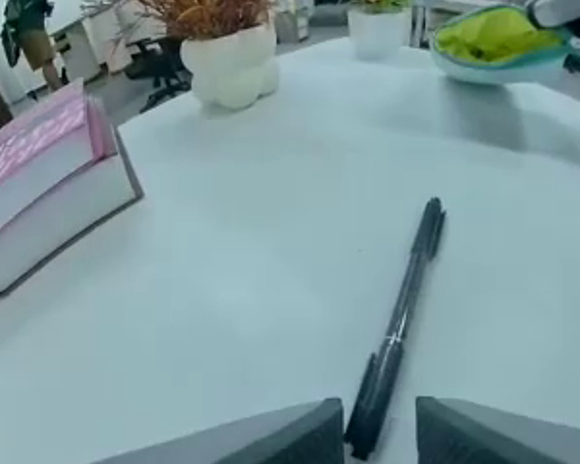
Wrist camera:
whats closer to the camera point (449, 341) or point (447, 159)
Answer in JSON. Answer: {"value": "point (449, 341)"}
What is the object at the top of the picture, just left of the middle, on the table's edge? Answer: A white pot with a reddish-brown plant
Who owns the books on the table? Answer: The photo can't show who owns the books.
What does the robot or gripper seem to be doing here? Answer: It seems to be reaching to pick up the black pen from the white table.
